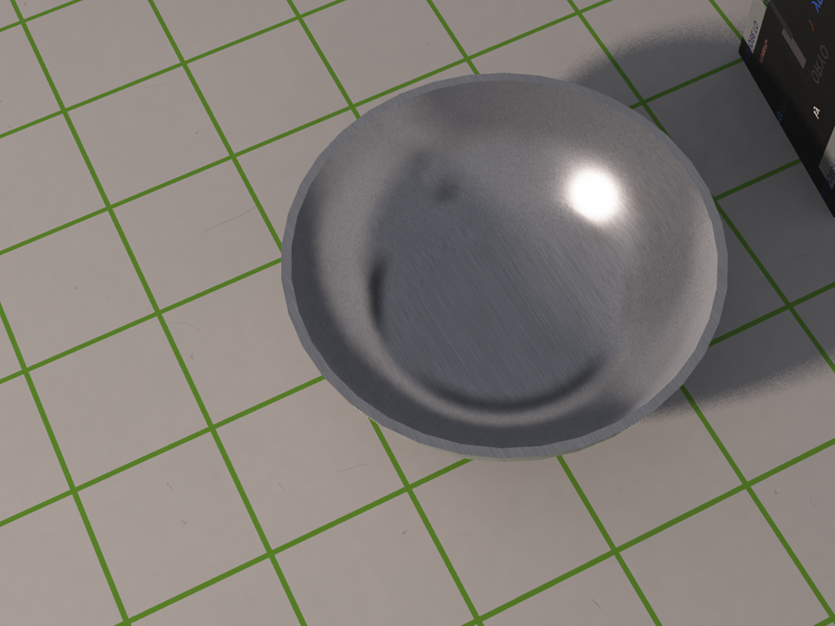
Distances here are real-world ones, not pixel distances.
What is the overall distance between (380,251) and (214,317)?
0.058 metres

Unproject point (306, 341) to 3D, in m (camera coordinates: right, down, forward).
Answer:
(-0.032, 0.008, 0.399)

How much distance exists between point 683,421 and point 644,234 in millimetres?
60

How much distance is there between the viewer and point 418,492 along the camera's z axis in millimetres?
422

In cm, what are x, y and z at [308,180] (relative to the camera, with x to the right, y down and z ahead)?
(-3.3, -4.0, 42.5)

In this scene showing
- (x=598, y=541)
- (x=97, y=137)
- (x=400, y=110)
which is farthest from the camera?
(x=97, y=137)

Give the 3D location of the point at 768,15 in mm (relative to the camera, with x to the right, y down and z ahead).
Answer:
(117, -99, 464)

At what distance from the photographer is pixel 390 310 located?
0.446 m

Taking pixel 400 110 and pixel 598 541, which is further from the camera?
pixel 400 110

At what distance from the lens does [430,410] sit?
42.4cm

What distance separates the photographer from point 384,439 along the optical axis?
0.430 meters

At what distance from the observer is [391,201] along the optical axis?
452 mm

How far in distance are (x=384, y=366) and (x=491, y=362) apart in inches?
1.34

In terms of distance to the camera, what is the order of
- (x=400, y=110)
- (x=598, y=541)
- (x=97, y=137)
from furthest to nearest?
(x=97, y=137) > (x=400, y=110) > (x=598, y=541)

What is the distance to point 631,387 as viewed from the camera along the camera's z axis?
1.368 ft

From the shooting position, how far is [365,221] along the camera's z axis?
0.447 metres

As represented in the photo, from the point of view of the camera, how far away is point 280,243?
465 millimetres

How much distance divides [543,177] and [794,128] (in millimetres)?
89

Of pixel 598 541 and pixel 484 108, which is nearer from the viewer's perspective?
pixel 598 541

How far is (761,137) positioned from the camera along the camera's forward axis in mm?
480

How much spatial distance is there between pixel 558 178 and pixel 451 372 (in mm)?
75

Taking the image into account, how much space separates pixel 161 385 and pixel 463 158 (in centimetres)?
12.2
